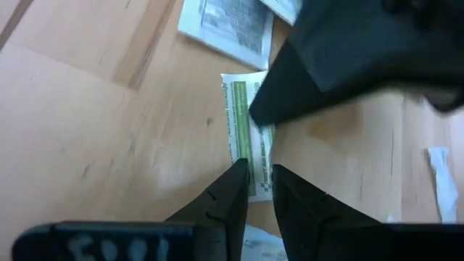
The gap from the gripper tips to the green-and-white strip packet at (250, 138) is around 0.017 m.
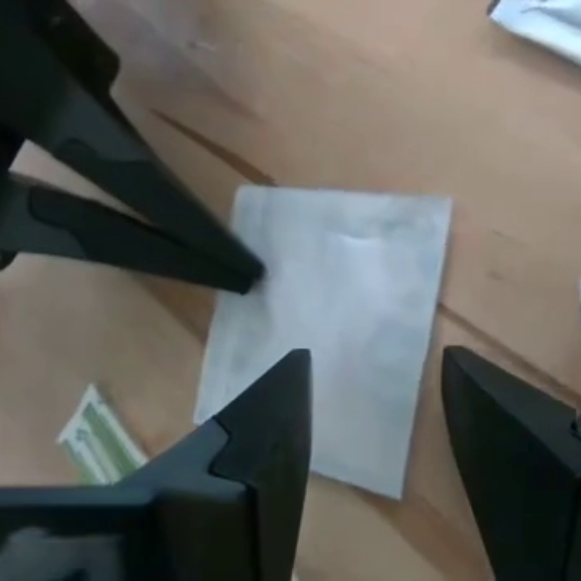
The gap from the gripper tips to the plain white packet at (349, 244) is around 0.031 m.
